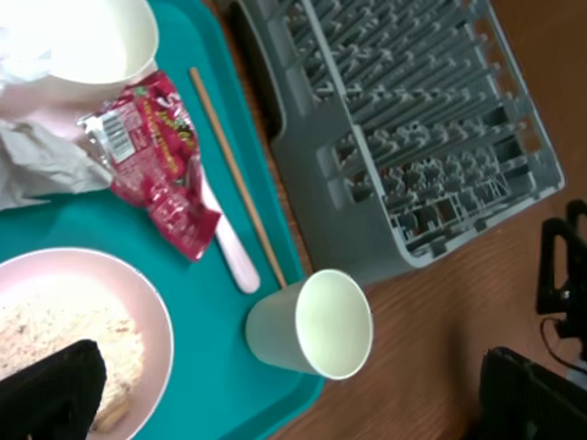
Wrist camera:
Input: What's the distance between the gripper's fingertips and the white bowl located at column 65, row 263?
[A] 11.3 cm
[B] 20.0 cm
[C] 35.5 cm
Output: [B] 20.0 cm
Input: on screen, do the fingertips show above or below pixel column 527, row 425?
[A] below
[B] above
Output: [B] above
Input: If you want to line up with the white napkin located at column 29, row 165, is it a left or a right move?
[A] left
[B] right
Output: [A] left
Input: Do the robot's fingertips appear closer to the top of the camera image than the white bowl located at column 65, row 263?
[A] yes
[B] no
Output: [B] no
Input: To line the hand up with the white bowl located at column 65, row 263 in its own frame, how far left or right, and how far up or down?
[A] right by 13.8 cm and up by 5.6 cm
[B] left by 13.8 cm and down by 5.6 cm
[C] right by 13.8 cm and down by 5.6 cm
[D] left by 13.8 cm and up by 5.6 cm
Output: [B] left by 13.8 cm and down by 5.6 cm
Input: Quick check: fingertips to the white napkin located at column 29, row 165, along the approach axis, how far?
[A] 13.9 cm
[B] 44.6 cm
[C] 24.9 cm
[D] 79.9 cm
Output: [A] 13.9 cm
